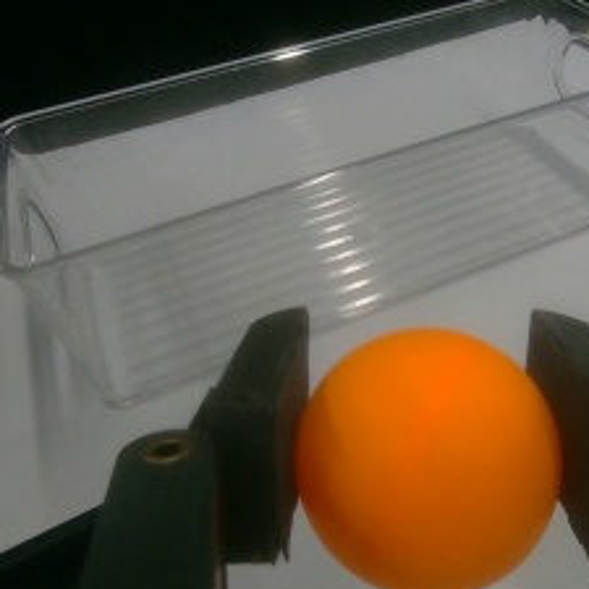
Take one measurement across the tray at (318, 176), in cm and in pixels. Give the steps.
Actual span ≈ 12.1 cm
Edges: (311, 42), (379, 308)
Span in pixels = √((379 − 311)² + (308 − 42)²) = 275 px
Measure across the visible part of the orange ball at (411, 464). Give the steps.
Actual span ≈ 3.4 cm
Edges: (297, 464), (558, 464)
Span in pixels = 558 − 297 = 261 px
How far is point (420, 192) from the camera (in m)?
0.208
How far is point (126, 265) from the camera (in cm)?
17.7
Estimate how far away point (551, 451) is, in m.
0.072
